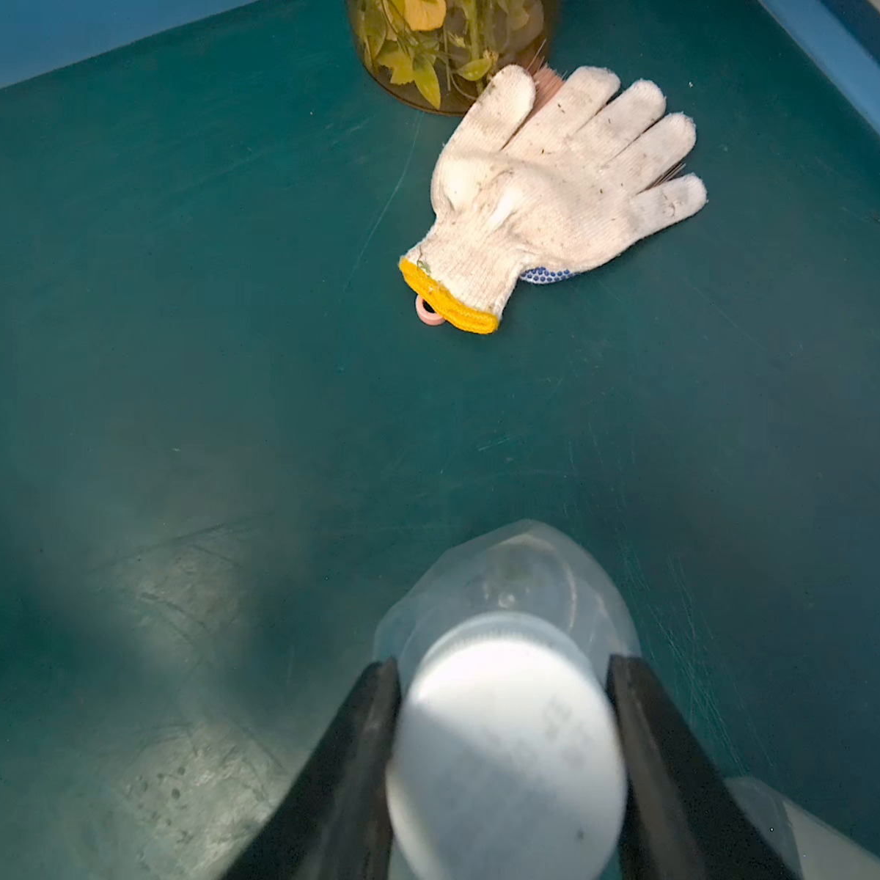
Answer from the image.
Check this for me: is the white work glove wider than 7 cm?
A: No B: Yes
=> B
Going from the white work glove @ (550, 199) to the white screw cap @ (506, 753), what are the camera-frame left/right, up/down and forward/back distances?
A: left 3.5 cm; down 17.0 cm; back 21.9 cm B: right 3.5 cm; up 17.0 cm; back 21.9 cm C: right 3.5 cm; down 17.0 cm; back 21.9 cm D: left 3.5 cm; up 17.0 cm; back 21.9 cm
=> A
